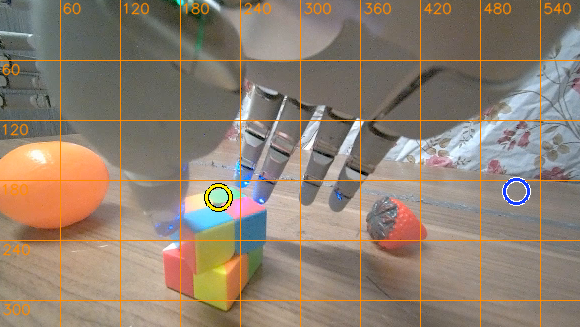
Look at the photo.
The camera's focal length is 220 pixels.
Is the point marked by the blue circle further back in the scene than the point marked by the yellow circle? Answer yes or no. Yes
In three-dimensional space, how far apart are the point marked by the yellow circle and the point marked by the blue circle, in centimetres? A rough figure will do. 48
